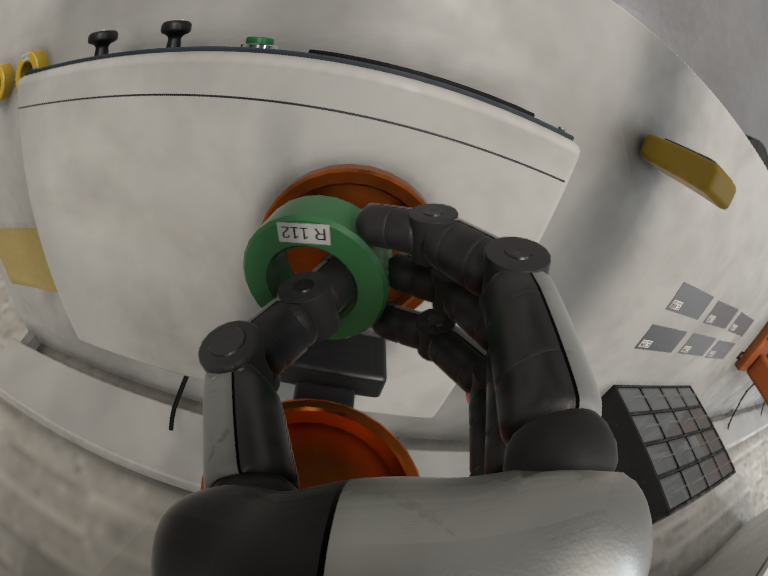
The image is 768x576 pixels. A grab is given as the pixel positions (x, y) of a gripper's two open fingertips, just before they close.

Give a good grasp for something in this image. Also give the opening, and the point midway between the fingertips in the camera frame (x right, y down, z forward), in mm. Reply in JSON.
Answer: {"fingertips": [[690, 199], [711, 156]], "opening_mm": 53, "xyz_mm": [312, -108, 198]}

